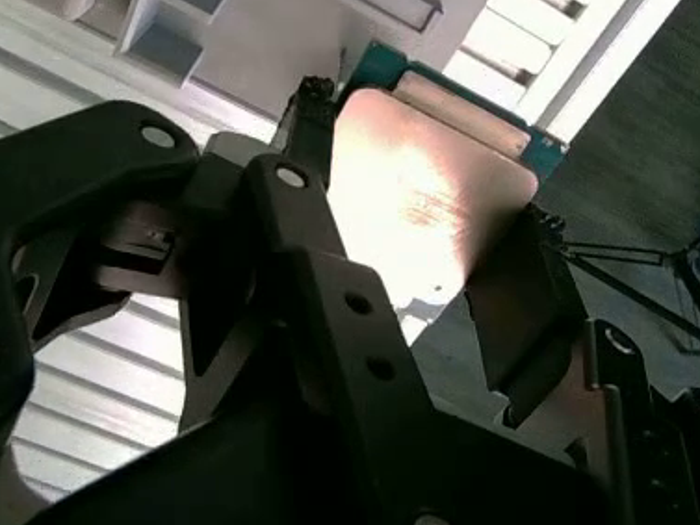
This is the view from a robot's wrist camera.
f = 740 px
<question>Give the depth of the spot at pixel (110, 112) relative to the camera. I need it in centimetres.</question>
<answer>10.3 centimetres, roughly.</answer>
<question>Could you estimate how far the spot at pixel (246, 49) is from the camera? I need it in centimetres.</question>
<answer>The depth is 35.5 centimetres.</answer>
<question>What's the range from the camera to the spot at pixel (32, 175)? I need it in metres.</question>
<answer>The spot at pixel (32, 175) sits about 0.086 metres away.</answer>
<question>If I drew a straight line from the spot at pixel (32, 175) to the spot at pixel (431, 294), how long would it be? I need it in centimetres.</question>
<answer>Around 9.4 centimetres.</answer>
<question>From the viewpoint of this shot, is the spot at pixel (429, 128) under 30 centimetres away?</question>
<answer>Yep.</answer>
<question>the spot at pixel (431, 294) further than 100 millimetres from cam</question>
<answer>Yep.</answer>
